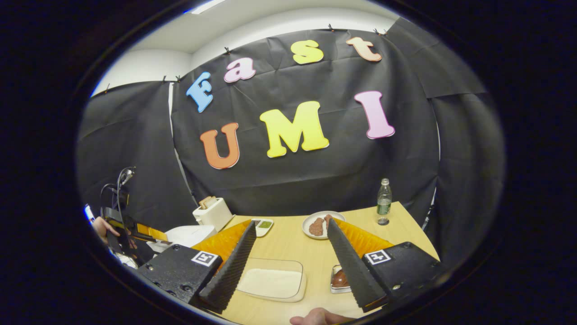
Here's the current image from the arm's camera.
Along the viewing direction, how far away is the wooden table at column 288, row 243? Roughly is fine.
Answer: roughly 522 millimeters
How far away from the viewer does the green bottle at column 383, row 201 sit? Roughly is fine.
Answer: roughly 448 millimeters
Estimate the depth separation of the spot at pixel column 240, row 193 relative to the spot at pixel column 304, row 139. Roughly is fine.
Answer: roughly 122 millimeters
